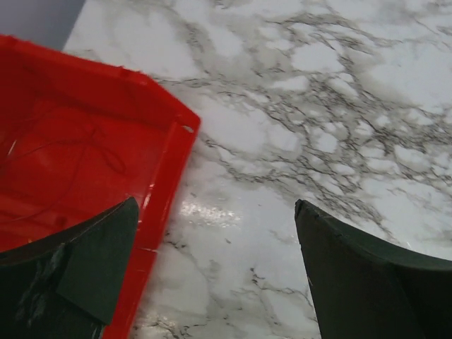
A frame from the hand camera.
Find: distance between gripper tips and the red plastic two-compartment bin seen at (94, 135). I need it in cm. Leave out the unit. 17.9
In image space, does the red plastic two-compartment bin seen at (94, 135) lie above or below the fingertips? above
